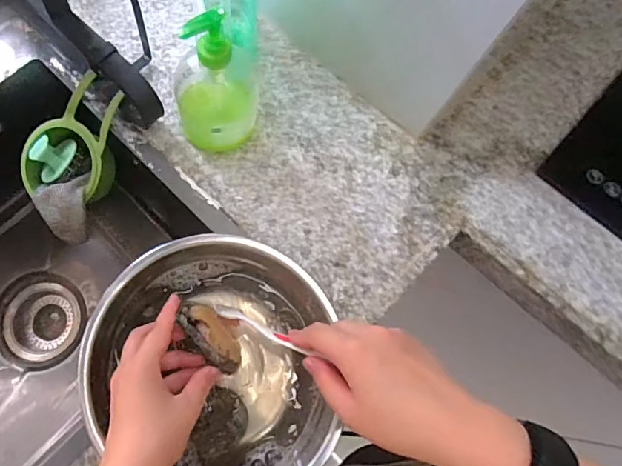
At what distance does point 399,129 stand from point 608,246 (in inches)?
9.21

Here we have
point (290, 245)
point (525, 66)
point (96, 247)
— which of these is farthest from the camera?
point (96, 247)

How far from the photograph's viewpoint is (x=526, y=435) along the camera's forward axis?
12.43 inches

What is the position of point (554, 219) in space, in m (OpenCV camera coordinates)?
(0.244, -0.016, 0.549)

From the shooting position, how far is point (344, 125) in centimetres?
54.2

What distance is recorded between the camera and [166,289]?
0.42m

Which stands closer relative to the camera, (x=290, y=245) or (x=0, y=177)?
(x=290, y=245)

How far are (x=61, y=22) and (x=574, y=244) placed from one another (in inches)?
22.22

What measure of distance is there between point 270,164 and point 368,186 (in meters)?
0.11

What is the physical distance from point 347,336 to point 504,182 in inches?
12.05

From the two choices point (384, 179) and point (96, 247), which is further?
point (96, 247)

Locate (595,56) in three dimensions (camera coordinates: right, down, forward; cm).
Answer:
(32.4, -20.9, 62.1)

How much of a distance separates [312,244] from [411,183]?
127 mm

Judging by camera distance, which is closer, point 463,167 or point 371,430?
point 371,430

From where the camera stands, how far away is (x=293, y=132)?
0.53m

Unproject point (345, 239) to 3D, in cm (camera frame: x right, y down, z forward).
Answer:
(3.1, 0.6, 50.4)

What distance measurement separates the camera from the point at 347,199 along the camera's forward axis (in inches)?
20.32

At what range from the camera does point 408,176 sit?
537mm

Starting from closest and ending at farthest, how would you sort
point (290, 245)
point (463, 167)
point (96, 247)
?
point (290, 245), point (463, 167), point (96, 247)

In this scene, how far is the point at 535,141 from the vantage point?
1.883 feet

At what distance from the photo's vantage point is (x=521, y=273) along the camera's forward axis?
1.708 feet

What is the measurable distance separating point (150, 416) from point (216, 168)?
269 millimetres

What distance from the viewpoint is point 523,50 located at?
61.8 cm
